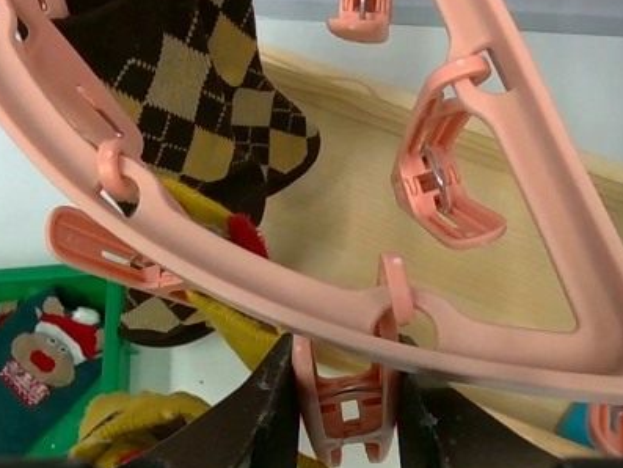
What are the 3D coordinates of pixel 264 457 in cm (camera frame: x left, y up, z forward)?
(0.6, -3.0, 8.0)

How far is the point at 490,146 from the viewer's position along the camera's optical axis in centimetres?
50.6

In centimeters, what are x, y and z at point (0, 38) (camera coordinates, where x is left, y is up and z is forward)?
(6.9, 4.4, 14.4)

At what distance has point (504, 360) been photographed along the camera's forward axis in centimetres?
10.2

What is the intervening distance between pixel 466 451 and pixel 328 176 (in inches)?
18.64

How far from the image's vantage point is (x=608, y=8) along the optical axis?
23.22 inches

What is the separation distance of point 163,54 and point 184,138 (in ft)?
0.177

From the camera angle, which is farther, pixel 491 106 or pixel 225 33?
pixel 225 33

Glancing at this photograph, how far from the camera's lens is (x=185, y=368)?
503 mm

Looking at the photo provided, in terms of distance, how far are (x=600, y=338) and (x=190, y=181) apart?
10.83 inches

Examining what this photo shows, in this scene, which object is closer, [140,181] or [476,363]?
[476,363]

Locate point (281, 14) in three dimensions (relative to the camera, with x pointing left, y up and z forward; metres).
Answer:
(0.028, 0.217, 0.621)

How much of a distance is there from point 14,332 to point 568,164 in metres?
0.485

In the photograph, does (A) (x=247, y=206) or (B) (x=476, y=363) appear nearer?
(B) (x=476, y=363)

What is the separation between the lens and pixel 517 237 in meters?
0.509

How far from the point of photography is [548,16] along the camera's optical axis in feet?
1.965

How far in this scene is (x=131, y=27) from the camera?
0.821ft

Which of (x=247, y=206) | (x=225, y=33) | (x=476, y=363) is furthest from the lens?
(x=247, y=206)

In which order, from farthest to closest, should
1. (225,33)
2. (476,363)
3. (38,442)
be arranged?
1. (38,442)
2. (225,33)
3. (476,363)

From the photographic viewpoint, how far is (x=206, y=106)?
31.2 cm

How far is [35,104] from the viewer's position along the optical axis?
0.137 meters

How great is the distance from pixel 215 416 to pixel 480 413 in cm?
4.1
